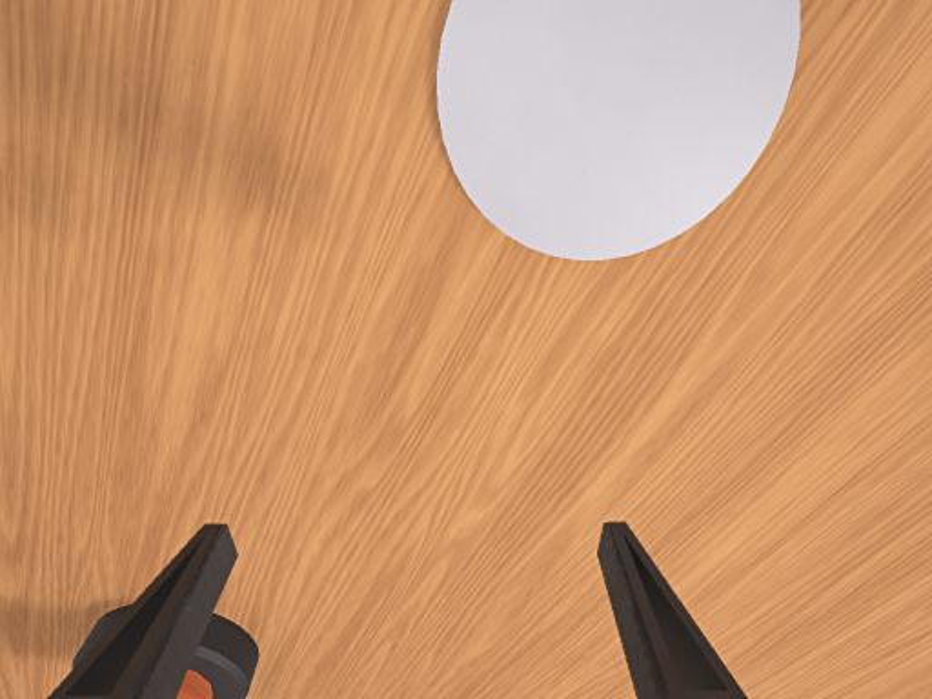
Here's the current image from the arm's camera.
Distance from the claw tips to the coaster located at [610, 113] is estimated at 12.1 centimeters.
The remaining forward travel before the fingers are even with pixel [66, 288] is 9.4 centimeters.
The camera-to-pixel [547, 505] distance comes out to 22.5 centimeters.
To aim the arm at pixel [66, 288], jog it 12.3 centimeters to the left and 0.8 centimeters up.
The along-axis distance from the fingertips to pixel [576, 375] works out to 9.6 centimeters.
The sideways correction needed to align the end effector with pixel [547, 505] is 4.7 centimeters to the right.
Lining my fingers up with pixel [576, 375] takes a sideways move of 5.2 centimeters to the right.
